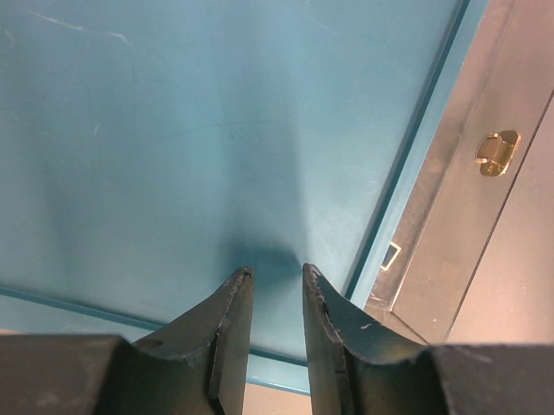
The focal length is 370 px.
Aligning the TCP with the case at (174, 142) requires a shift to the left.
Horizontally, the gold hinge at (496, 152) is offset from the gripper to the right.
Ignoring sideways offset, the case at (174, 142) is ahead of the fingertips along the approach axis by 2.9 cm.
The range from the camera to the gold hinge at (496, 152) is 28.7 cm.
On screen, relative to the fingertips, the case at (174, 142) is higher.
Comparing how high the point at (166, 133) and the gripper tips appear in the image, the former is higher.
